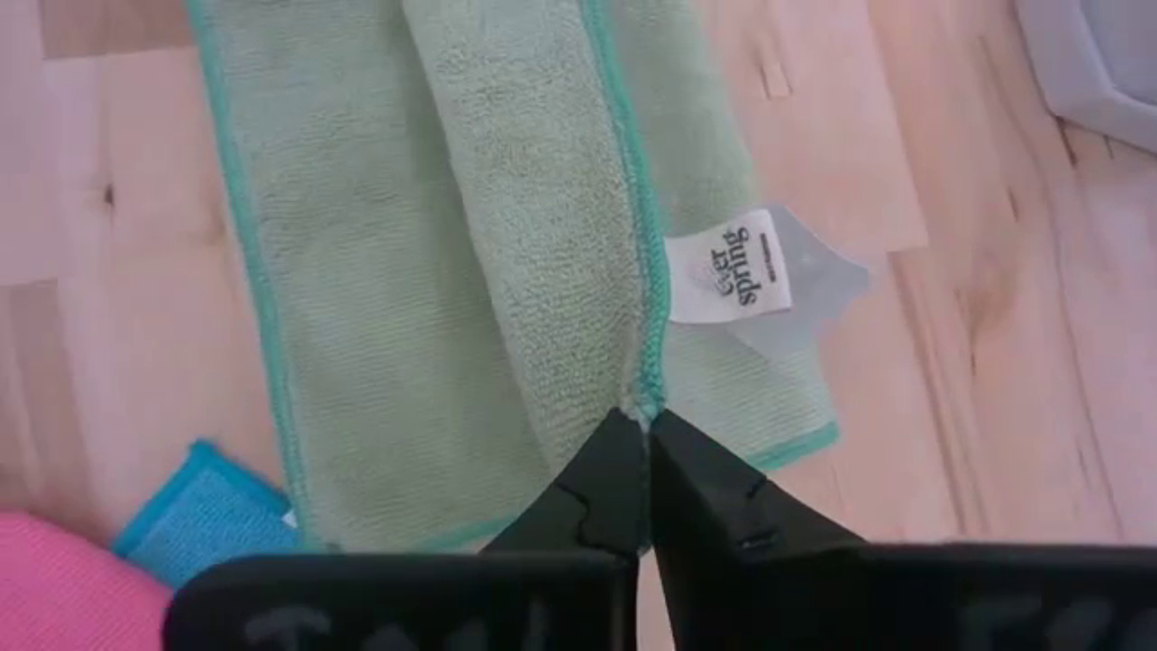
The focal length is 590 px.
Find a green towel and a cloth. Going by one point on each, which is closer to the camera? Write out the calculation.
Green towel: at (436, 250), depth ~ 20.3 cm
Cloth: at (210, 521), depth ~ 18.1 cm
Depths: 18.1 < 20.3
Closer: cloth
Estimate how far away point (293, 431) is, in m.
0.190
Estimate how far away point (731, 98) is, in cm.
23.2
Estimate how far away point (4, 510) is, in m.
0.171
